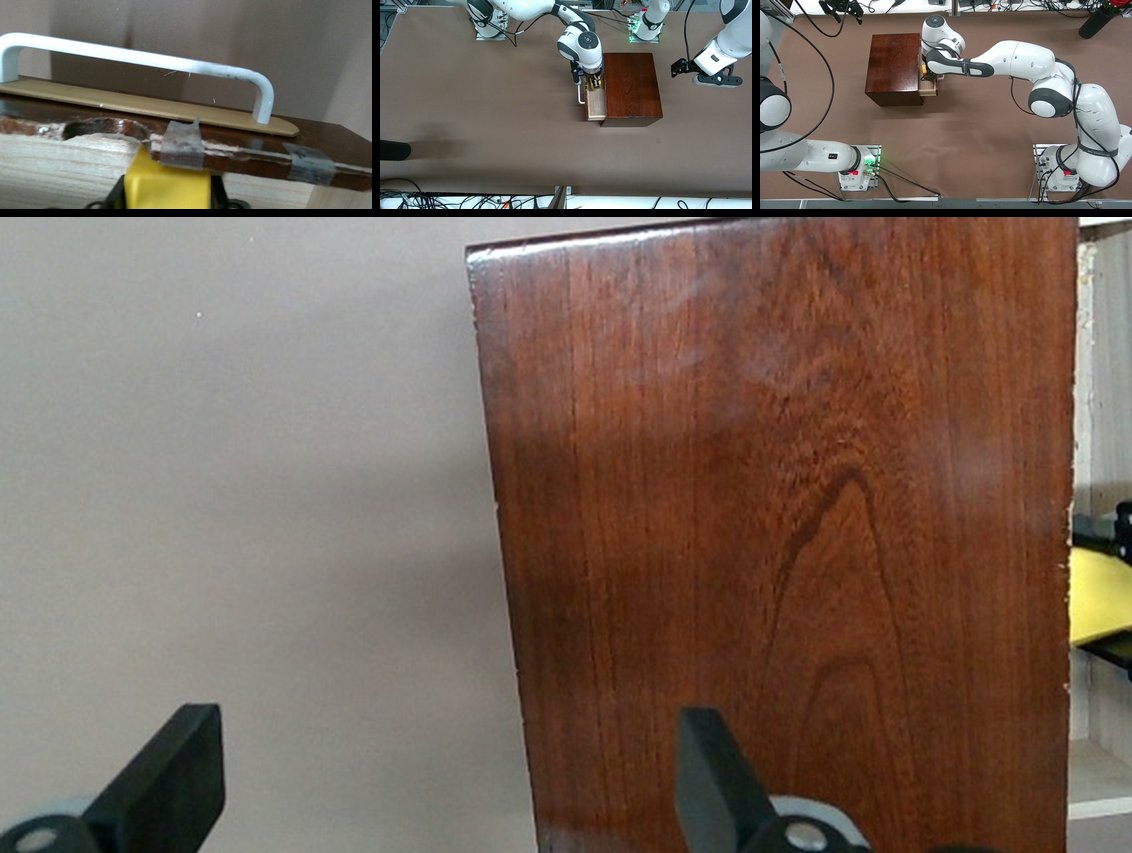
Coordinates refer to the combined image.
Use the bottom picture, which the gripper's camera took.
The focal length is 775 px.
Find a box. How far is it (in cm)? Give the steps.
Position in the image: (793, 543)
Edges: (501, 549), (1069, 535)
Size in pixels = sqrt((1069 - 501)^2 + (549 - 535)^2) = 568 px
Actual size: about 25.5 cm
Distance = focal length * actual size / size in pixels = 775 * 25.5 / 568 = 34.8 cm
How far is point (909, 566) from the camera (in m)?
0.347
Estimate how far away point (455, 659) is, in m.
0.578
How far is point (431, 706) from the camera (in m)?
0.585
